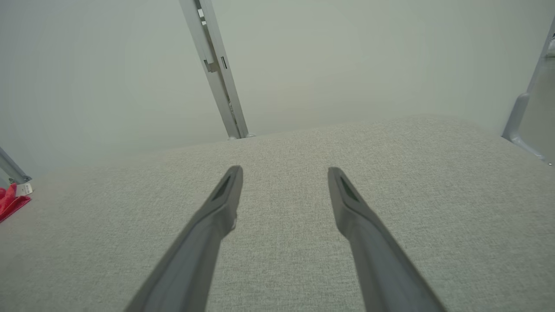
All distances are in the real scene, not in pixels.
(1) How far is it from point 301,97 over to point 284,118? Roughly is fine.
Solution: 0.09 m
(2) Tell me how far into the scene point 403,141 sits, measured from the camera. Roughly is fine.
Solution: 0.34 m
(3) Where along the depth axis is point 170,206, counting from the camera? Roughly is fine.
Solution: 0.29 m
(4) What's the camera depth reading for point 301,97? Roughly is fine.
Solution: 0.69 m
